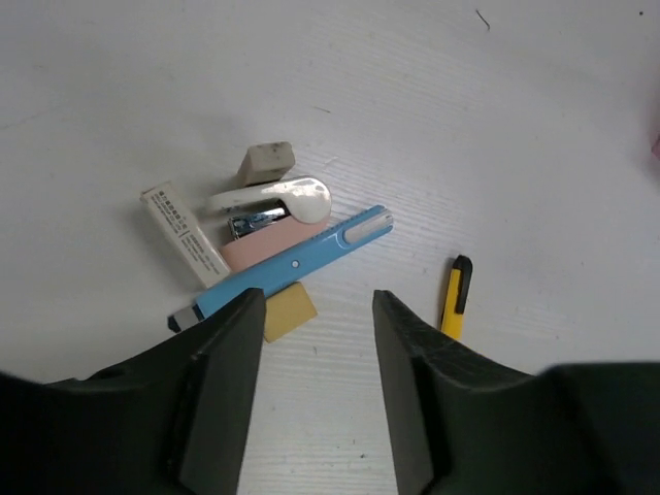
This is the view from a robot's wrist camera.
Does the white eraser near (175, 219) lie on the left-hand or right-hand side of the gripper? It's left for the white eraser near (175, 219).
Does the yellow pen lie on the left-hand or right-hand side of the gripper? It's right for the yellow pen.
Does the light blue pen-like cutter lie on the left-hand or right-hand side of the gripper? It's left for the light blue pen-like cutter.
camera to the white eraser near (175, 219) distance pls Close to 7.6 inches.
